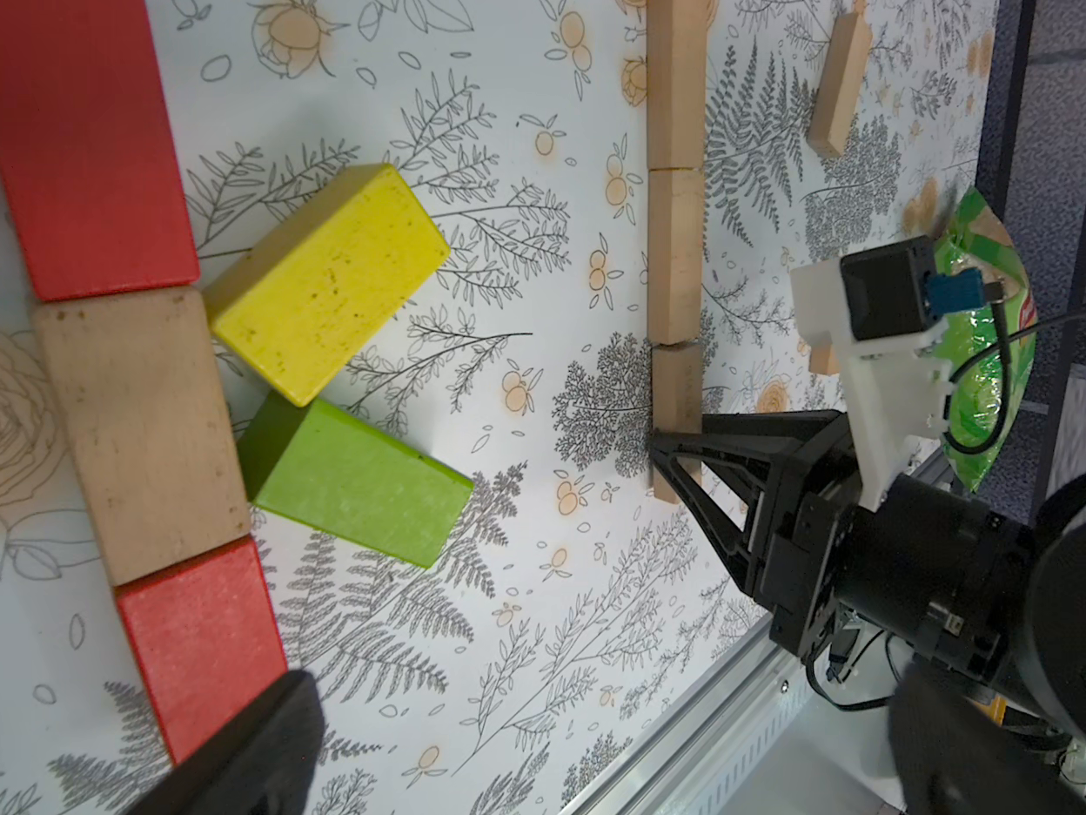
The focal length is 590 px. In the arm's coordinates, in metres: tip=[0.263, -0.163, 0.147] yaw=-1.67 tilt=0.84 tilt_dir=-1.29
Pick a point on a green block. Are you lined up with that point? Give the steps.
Green block: pixel (330, 472)
Going straight down, the gripper lands at: (341, 509)
Gap right in the picture ≈ -0.002 m
Gap up in the picture ≈ 0.011 m
Picture right, in the arm's axes = (cos(yaw), sin(yaw)) = (cos(-1.67), sin(-1.67)) = (-0.099, -0.995)
Picture up, in the arm's axes = (-sin(yaw), cos(yaw)) = (0.995, -0.099)
Move = gap right · picture right + gap up · picture up = -0.002 · (-0.099, -0.995) + 0.011 · (0.995, -0.099) = (0.011, 0.001) m
New position = tip + move = (0.263, -0.163) + (0.011, 0.001) = (0.274, -0.162) m
Length of the move = √(0.011² + 0.001²) = 0.011 m
Lined up (within 0.02 m)? 0.011 < 0.02, so yes
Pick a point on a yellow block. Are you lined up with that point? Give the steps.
Yellow block: pixel (312, 291)
Going straight down, the gripper lands at: (341, 509)
Gap right in the picture ≈ -0.004 m
Gap up in the picture ≈ 0.057 m
Picture right, in the arm's axes = (cos(yaw), sin(yaw)) = (cos(-1.67), sin(-1.67)) = (-0.099, -0.995)
Picture up, in the arm's axes = (-sin(yaw), cos(yaw)) = (0.995, -0.099)
Move = gap right · picture right + gap up · picture up = -0.004 · (-0.099, -0.995) + 0.057 · (0.995, -0.099) = (0.057, -0.002) m
New position = tip + move = (0.263, -0.163) + (0.057, -0.002) = (0.320, -0.165) m
Length of the move = √(0.057² + (-0.002)²) = 0.057 m
Lined up (within 0.02 m)? 0.057 ≥ 0.02, so no
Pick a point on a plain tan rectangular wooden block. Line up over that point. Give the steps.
Plain tan rectangular wooden block: pixel (127, 349)
Going straight down, the gripper lands at: (341, 509)
Gap right in the picture ≈ -0.042 m
Gap up in the picture ≈ 0.048 m
Picture right, in the arm's axes = (cos(yaw), sin(yaw)) = (cos(-1.67), sin(-1.67)) = (-0.099, -0.995)
Picture up, in the arm's axes = (-sin(yaw), cos(yaw)) = (0.995, -0.099)
Move = gap right · picture right + gap up · picture up = -0.042 · (-0.099, -0.995) + 0.048 · (0.995, -0.099) = (0.052, 0.037) m
New position = tip + move = (0.263, -0.163) + (0.052, 0.037) = (0.315, -0.126) m
Length of the move = √(0.052² + 0.037²) = 0.064 m
Lined up before moving (within 0.02 m)? 0.064 ≥ 0.02, so no
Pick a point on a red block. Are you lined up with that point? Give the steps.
Red block: pixel (51, 23)
Going straight down, the gripper lands at: (341, 509)
Gap right in the picture ≈ -0.046 m
Gap up in the picture ≈ 0.106 m
Picture right, in the arm's axes = (cos(yaw), sin(yaw)) = (cos(-1.67), sin(-1.67)) = (-0.099, -0.995)
Picture up, in the arm's axes = (-sin(yaw), cos(yaw)) = (0.995, -0.099)
Move = gap right · picture right + gap up · picture up = -0.046 · (-0.099, -0.995) + 0.106 · (0.995, -0.099) = (0.110, 0.035) m
New position = tip + move = (0.263, -0.163) + (0.110, 0.035) = (0.373, -0.128) m
Length of the move = √(0.110² + 0.035²) = 0.115 m
Lined up (within 0.02 m)? 0.115 ≥ 0.02, so no
